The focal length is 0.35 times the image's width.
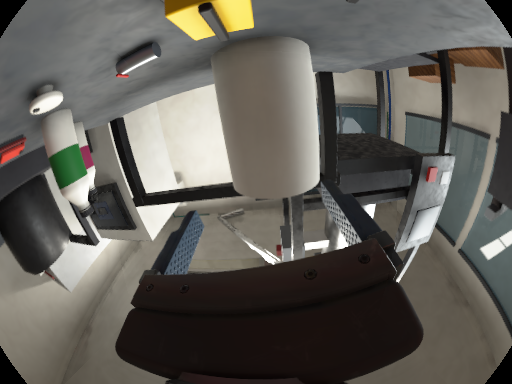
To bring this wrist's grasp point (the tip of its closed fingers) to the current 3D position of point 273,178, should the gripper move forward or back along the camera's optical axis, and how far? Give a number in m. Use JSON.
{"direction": "forward", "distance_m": 0.139}

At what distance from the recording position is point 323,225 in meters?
3.308

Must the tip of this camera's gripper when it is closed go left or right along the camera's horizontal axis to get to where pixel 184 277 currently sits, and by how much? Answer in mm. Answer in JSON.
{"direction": "left", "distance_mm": 34}

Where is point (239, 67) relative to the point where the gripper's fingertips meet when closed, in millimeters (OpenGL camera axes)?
(-27, 196, -67)

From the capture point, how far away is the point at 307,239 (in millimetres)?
1748

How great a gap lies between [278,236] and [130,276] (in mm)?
2983

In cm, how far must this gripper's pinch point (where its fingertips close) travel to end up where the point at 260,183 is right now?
15.1

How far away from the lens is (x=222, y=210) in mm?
4240

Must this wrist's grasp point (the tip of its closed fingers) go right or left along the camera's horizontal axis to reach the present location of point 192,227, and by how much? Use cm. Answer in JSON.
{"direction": "left", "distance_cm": 5.5}

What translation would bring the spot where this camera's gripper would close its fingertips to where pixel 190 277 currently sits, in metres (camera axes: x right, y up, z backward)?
(-0.031, -0.025, 0.086)

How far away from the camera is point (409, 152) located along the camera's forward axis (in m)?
0.969

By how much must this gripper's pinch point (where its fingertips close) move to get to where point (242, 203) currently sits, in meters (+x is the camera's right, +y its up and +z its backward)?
(-0.313, -0.253, -3.974)

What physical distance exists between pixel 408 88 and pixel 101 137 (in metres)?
4.504

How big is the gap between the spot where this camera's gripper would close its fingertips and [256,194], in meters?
0.163

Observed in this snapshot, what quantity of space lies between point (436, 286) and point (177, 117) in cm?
552.1

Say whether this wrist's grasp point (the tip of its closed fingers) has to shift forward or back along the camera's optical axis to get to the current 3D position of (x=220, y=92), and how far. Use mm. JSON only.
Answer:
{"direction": "forward", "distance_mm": 112}

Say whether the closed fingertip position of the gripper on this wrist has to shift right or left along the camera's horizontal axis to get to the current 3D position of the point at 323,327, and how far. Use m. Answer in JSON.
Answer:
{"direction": "right", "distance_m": 0.016}

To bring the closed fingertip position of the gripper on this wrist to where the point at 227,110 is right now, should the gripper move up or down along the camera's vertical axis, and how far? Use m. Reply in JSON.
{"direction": "up", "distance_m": 0.145}

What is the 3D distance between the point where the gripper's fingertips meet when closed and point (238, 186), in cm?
19.2

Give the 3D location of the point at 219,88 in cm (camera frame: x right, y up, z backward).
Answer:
(-6.1, 17.4, -26.4)
